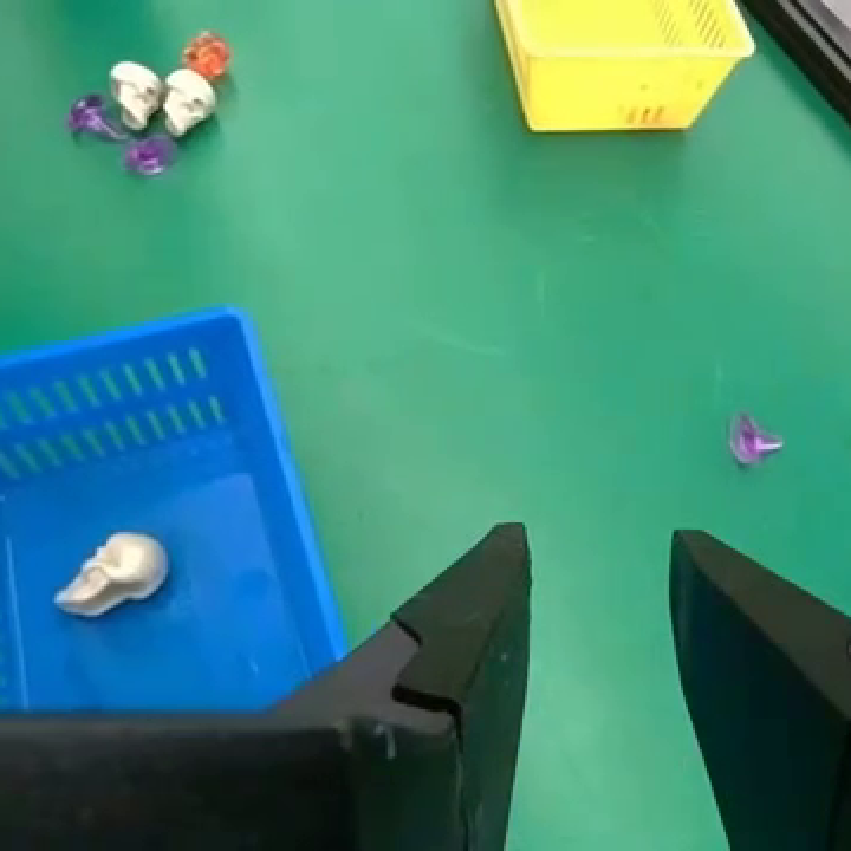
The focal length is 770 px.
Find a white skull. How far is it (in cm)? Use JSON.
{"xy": [114, 570], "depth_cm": 24.5}
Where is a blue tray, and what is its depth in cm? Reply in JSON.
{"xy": [48, 521], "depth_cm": 26.8}
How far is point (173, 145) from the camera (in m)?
0.363
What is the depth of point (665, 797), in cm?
25.0
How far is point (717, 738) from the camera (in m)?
0.085
